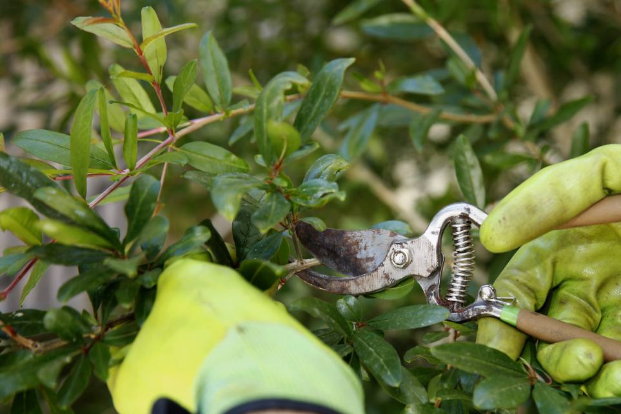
- the metal spring length estimate (centimeters): 5
- the metal spring measured width (centimeters): 1
- distance from camera to the metal spring (centimeters): 55
